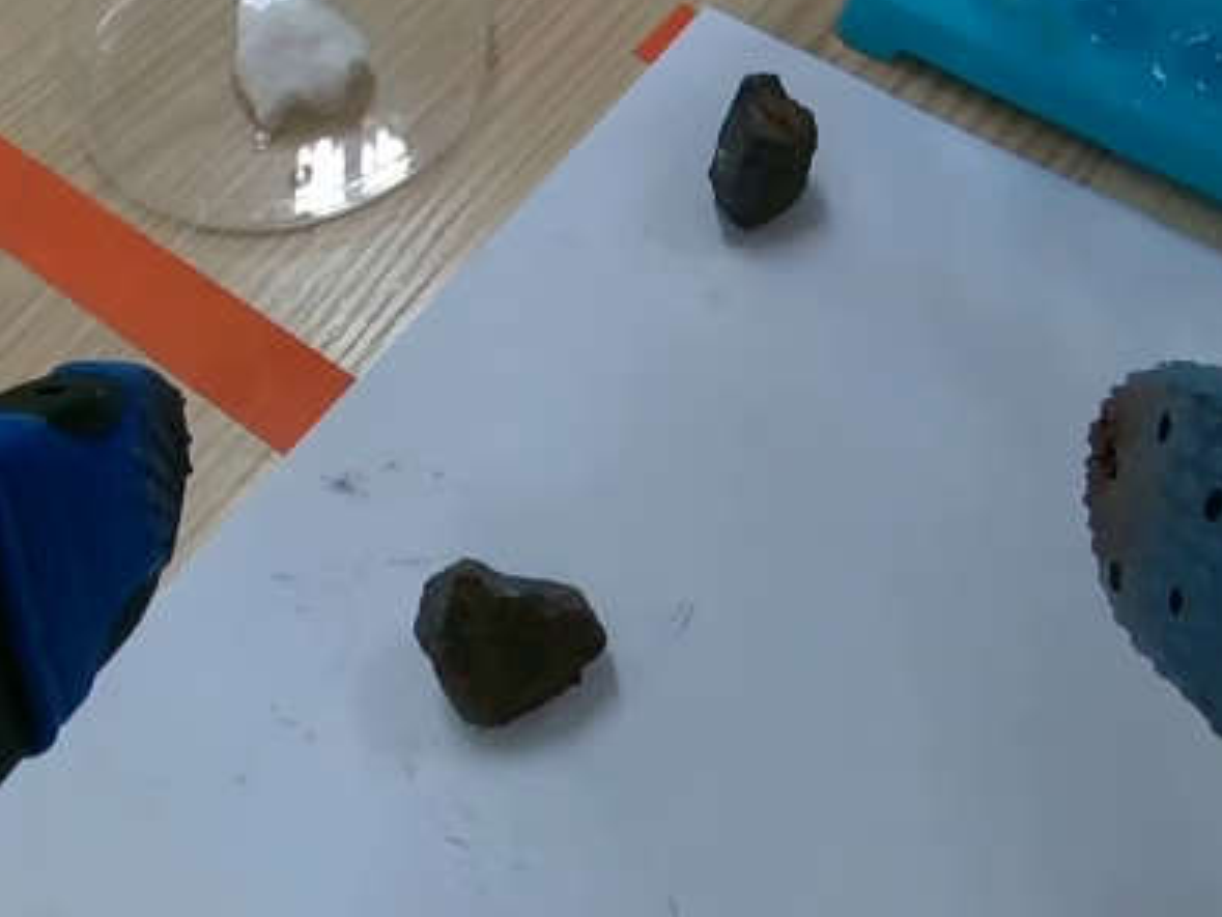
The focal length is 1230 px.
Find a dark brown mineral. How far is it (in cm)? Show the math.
Location: (508, 645)
Opposite edges: (468, 559), (546, 701)
Span in the image = √((546 − 468)² + (701 − 559)²) = 162 px
Physical span ≈ 2.5 cm
Depth = focal length × physical span ÷ span in the image = 1230 × 2.5 ÷ 162 = 19.0 cm
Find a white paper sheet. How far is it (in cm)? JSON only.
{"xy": [875, 856], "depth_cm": 18.1}
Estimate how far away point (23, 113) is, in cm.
26.4
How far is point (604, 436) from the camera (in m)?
0.218
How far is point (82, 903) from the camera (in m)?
0.183
